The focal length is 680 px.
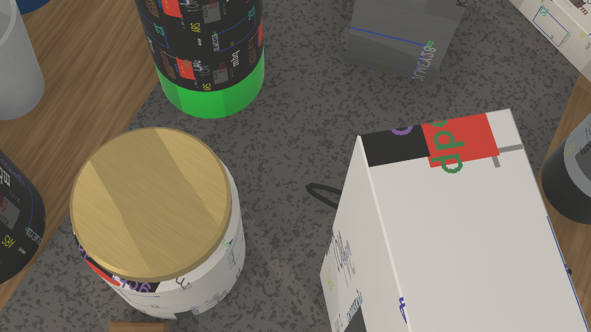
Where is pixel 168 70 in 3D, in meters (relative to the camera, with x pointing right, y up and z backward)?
(-0.081, 0.061, -0.434)

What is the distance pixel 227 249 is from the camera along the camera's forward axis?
35.9cm

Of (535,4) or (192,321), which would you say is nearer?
(192,321)

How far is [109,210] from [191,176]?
45 millimetres

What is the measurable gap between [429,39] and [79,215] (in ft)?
0.818

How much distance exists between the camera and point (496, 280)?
0.222m

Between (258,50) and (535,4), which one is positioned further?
(535,4)

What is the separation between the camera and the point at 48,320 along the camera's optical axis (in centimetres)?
42.8

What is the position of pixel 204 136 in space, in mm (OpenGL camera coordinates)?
(-64, 21, -478)

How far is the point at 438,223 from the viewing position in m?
0.229

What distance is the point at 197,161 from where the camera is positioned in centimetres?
35.6

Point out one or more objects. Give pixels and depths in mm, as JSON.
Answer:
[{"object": "jar", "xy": [159, 221], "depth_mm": 343}]

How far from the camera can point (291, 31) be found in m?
0.513

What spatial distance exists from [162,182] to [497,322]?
19.2 cm

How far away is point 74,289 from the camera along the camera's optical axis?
436mm

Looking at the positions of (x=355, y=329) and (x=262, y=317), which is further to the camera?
(x=262, y=317)

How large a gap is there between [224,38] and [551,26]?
0.256 metres

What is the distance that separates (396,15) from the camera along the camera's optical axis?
1.431 feet
